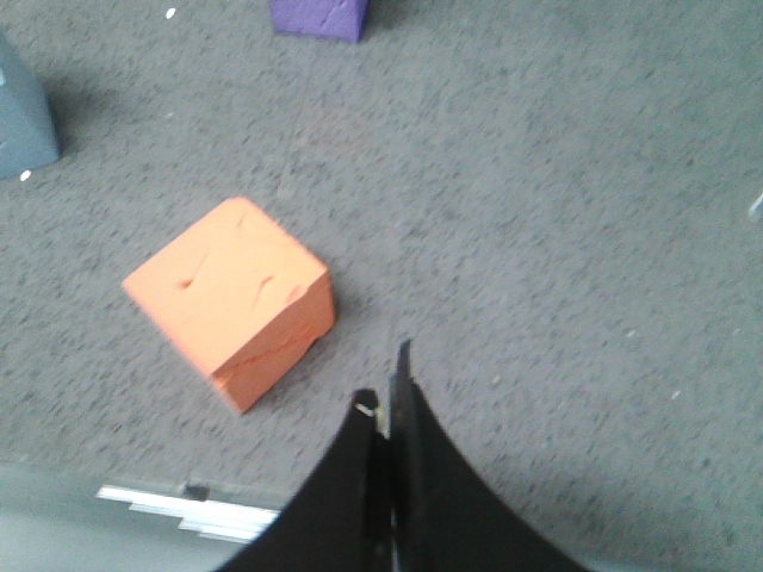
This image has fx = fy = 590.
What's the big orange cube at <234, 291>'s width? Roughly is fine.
Something like 80mm.
